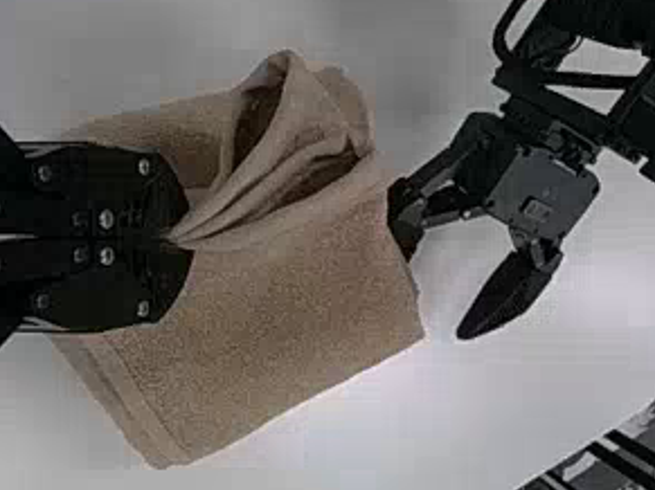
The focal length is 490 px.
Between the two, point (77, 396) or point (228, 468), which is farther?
point (228, 468)

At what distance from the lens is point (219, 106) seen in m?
0.273

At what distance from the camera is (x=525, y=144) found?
0.268 metres

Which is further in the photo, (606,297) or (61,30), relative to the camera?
(606,297)

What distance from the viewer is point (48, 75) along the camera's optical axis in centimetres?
23.7

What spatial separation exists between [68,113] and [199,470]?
24.2 cm

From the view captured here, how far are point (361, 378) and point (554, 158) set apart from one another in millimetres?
222

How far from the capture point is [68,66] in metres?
0.240

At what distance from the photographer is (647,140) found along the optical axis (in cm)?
23.2

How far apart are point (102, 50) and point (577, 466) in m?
2.729

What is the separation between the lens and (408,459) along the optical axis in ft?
1.464

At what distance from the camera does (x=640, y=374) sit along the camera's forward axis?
0.642m

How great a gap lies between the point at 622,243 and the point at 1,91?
57.5 centimetres

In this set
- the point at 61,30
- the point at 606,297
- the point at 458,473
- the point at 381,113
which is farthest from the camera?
the point at 606,297

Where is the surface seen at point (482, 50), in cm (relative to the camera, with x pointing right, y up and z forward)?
(12.0, 15.0, 36.6)

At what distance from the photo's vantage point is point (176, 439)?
10.69 inches

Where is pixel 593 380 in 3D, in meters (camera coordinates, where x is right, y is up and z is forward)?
(0.326, -0.167, 0.581)
